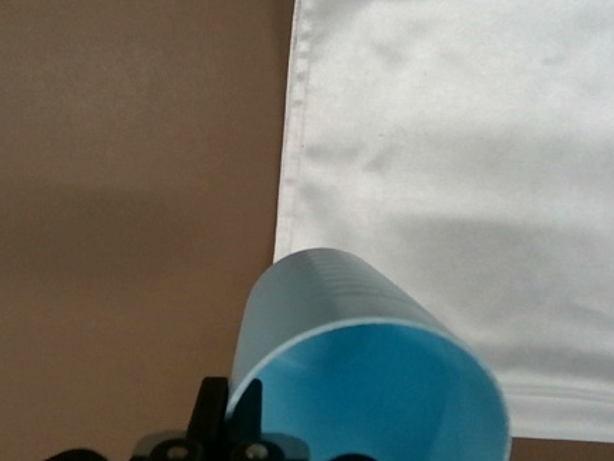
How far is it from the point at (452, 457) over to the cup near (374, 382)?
49 mm.
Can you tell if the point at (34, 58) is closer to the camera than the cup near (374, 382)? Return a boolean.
False
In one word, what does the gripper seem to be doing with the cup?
Grasping
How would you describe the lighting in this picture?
The lighting is soft and uneven, with faint shadows across the scene.
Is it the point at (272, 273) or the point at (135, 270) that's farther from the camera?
The point at (135, 270).
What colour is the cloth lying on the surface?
White
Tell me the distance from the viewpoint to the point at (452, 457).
164 mm.
